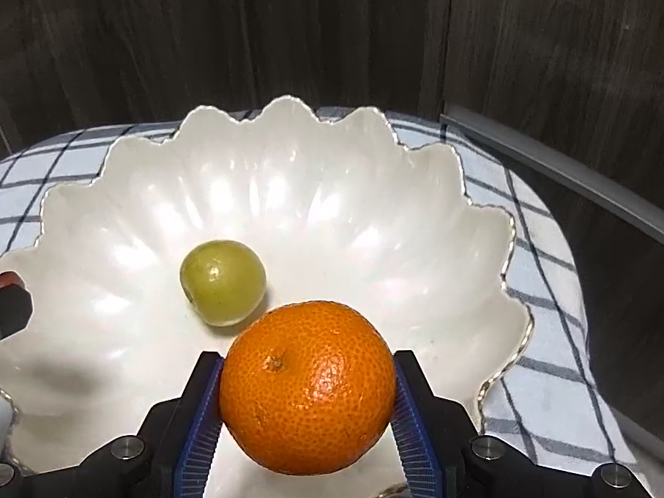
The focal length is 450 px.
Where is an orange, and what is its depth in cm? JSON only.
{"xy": [307, 386], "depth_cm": 9.6}
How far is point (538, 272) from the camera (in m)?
0.275
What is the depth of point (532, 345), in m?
0.236
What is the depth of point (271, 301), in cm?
27.2
